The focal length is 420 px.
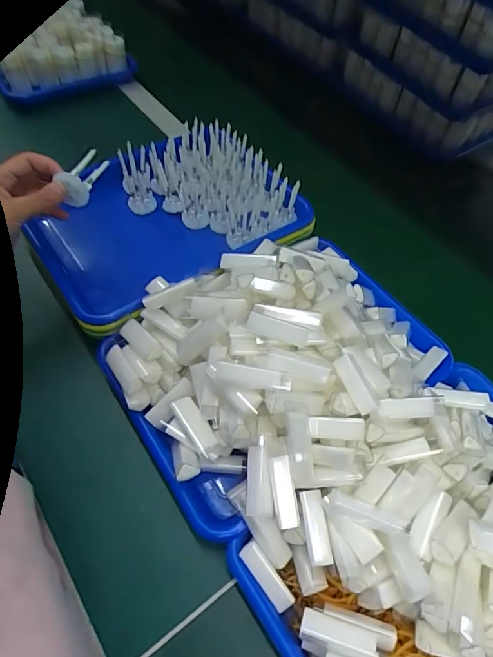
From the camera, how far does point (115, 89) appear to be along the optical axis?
2.679 feet

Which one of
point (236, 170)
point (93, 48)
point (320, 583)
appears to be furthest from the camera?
point (93, 48)

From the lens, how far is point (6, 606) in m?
0.27

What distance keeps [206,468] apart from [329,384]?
0.14m

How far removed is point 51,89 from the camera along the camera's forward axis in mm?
793

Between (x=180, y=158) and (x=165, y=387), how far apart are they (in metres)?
0.36

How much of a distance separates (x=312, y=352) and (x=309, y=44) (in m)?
0.84

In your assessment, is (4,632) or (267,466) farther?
(267,466)

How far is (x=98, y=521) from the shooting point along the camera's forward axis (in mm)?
405

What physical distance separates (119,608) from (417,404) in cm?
30.6

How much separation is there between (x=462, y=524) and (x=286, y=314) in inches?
9.03

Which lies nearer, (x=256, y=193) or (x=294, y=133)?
(x=256, y=193)

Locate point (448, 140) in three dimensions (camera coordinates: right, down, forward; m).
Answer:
(0.362, -0.336, 0.750)

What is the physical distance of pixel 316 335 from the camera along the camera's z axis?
1.289ft

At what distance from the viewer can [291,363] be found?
369 millimetres

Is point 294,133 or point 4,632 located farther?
point 294,133

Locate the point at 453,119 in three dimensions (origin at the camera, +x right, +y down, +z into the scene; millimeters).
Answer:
(341, -344, 690)

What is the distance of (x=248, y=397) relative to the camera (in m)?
0.36

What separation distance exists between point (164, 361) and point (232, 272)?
13.1 centimetres

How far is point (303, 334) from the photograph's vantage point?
373 millimetres

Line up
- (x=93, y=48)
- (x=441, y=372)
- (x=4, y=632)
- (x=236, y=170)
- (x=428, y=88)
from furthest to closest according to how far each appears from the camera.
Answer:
(x=93, y=48) > (x=428, y=88) > (x=236, y=170) > (x=441, y=372) > (x=4, y=632)

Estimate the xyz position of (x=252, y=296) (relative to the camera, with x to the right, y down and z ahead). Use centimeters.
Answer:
(0.6, -3.2, 43.4)

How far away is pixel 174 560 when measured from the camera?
15.16 inches
